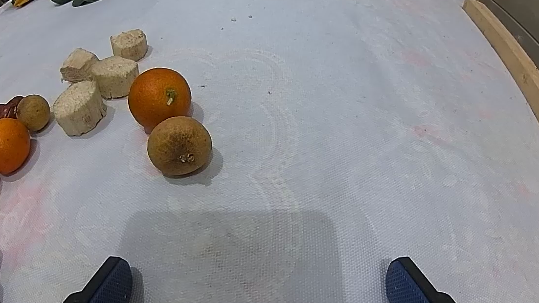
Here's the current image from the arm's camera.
To swap the orange located at column 6, row 140 and the brown fruit located at column 179, row 143, which way should someone at the camera slide the brown fruit located at column 179, row 143, right or left? Answer in JSON.
=> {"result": "left"}
If some code reports x(the brown fruit located at column 179, row 143) > x(the orange located at column 6, row 140) for this photo, which way across the image, left or right, does its x-axis run? Answer in JSON.
=> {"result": "right"}
